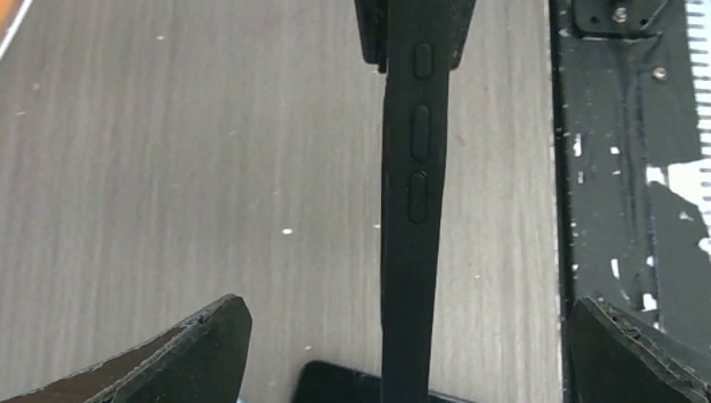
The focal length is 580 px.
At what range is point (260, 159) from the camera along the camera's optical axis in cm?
42.6

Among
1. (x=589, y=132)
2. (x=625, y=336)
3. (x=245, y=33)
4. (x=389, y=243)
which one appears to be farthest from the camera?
(x=245, y=33)

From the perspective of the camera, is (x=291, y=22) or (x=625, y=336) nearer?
(x=625, y=336)

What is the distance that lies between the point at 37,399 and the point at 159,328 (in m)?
0.33

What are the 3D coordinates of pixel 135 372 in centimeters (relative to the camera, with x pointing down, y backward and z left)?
(2.8, -9.7, 3.5)

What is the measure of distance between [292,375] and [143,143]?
0.635ft

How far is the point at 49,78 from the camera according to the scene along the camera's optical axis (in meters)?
0.45

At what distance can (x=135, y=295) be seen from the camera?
0.40m

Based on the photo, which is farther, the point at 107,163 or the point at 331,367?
the point at 107,163

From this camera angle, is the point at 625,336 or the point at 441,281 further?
the point at 441,281

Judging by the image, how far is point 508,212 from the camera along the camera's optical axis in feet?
1.34

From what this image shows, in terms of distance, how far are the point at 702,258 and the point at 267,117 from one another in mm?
331

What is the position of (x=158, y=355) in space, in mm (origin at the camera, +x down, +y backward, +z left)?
(27, -105, 34)

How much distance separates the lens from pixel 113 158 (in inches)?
16.94

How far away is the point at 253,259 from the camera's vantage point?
1.337 ft

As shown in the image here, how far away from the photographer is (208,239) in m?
0.41

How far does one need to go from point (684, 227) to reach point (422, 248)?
0.35 m

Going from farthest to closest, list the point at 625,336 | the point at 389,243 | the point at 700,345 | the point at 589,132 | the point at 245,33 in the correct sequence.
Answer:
the point at 245,33 > the point at 589,132 > the point at 700,345 > the point at 389,243 > the point at 625,336

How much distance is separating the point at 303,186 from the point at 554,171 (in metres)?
0.18

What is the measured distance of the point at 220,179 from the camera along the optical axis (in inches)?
16.68

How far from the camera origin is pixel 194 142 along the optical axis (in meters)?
0.43

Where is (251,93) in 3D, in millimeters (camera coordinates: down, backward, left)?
(-77, -440, 74)
